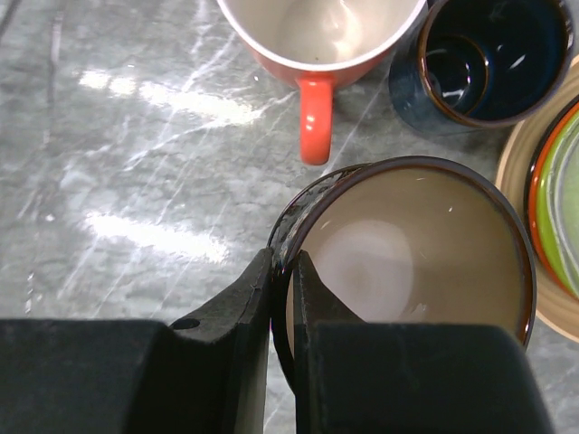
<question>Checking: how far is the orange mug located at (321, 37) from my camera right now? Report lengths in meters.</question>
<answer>0.224 m</answer>
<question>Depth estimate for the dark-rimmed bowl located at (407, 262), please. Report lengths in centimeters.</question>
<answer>17.5 cm</answer>
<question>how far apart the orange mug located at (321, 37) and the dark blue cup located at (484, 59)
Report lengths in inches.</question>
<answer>3.8 in</answer>
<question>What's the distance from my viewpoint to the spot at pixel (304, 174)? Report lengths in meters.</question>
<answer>0.239 m</answer>
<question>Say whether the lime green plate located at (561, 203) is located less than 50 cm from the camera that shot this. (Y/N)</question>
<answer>Y</answer>
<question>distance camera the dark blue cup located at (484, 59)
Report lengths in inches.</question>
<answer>8.0 in</answer>
